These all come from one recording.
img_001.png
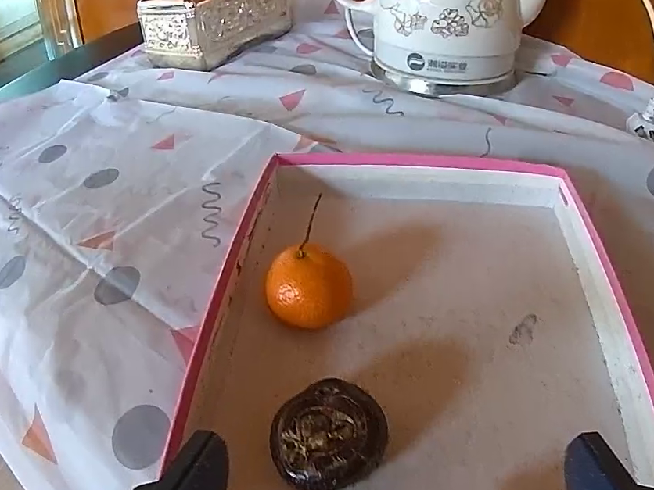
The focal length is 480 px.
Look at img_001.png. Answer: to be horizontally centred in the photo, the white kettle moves left.
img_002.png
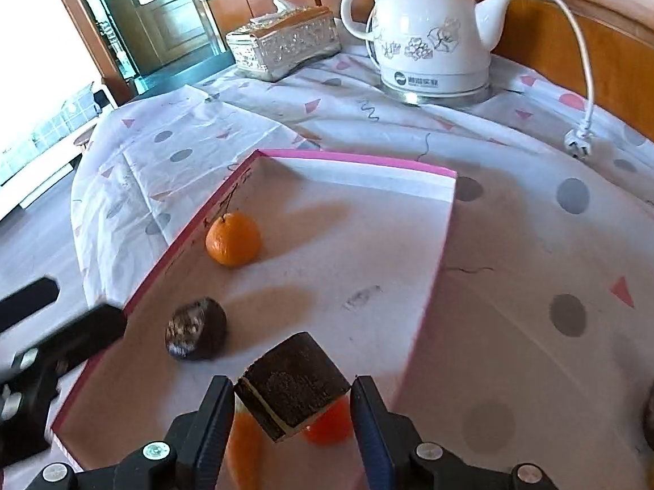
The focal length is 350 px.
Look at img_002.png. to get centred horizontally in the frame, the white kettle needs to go left.
